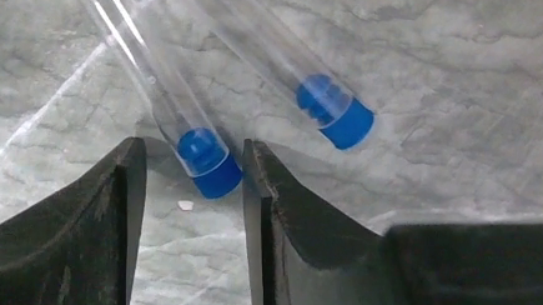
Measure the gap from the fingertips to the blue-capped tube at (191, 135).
5 mm
